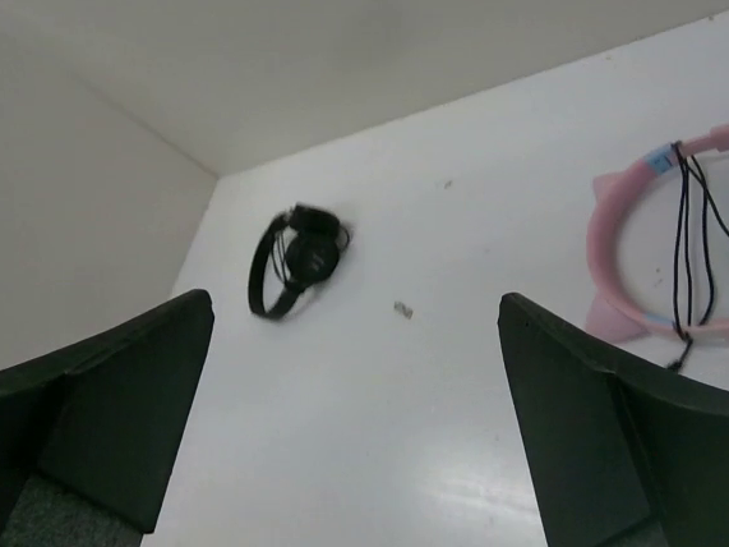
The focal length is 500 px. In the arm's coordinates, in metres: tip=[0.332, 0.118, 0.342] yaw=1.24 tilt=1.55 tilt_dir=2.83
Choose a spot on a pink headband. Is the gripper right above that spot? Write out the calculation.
Pink headband: pixel (614, 318)
Spot straight below the gripper: (641, 493)
Offset right in the image ≈ 0.020 m (measured in the arm's xy plane; from this camera angle, the point appears left of the landing spot)
Offset up in the image ≈ 0.130 m
Image right, in the arm's axes = (cos(yaw), sin(yaw)) = (cos(1.24), sin(1.24)) = (0.325, 0.946)
Image up, in the arm's axes = (-sin(yaw), cos(yaw)) = (-0.946, 0.325)
Move = offset right × image right + offset up × image up = 0.020 × (0.325, 0.946) + 0.130 × (-0.946, 0.325) = (-0.116, 0.061) m
New position = tip + move = (0.332, 0.118) + (-0.116, 0.061) = (0.216, 0.179) m
Length of the move = √((-0.116)² + 0.061²) = 0.131 m
Lined up (within 0.02 m)? 0.131 ≥ 0.02, so no
